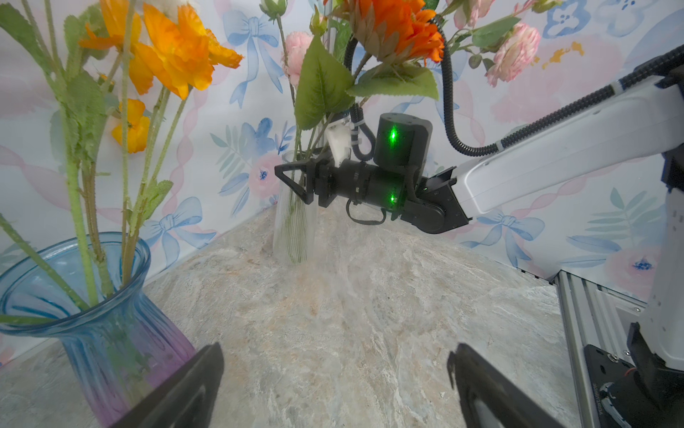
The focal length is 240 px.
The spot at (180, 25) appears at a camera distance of 7.4 inches.
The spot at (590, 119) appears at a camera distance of 8.6 inches.
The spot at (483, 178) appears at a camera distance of 11.0 inches.
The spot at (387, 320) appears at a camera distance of 17.6 inches.
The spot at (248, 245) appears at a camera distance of 22.1 inches.
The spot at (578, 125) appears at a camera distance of 8.8 inches.
